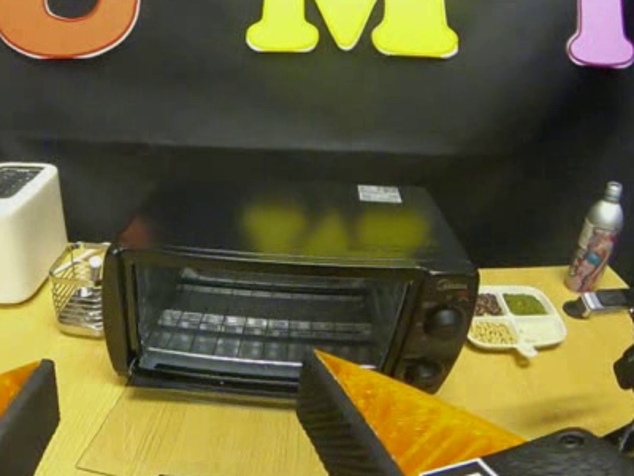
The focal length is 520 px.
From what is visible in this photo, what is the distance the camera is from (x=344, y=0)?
2.246 ft

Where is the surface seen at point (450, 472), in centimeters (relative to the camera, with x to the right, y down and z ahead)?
(2.9, 5.3, 8.9)

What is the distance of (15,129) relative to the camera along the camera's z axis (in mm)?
695

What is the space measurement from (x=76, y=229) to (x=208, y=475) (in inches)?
22.16

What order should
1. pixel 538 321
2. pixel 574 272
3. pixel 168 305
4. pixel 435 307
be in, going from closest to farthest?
1. pixel 435 307
2. pixel 168 305
3. pixel 538 321
4. pixel 574 272

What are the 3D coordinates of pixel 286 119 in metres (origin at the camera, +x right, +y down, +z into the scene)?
(-0.043, -0.200, 0.743)

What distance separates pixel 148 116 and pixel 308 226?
40.2 cm

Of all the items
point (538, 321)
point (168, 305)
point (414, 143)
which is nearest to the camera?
point (168, 305)

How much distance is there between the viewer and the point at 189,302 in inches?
21.74

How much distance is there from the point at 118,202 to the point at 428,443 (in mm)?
755

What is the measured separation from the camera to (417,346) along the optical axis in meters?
0.443

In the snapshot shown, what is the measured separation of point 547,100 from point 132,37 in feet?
2.255

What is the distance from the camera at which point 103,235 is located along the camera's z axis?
31.07 inches

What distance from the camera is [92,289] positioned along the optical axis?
1.813ft

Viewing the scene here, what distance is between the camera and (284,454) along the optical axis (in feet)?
1.394

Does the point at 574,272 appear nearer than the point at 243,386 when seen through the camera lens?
No

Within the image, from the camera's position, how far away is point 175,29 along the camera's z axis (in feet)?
2.201

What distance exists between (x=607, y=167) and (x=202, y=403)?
80.1 centimetres

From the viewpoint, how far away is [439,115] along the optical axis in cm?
76.3

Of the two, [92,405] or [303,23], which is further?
[303,23]

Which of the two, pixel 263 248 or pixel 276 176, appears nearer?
pixel 263 248

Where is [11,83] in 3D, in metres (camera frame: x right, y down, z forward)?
(-0.480, -0.272, 0.662)

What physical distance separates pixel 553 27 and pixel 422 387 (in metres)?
0.664
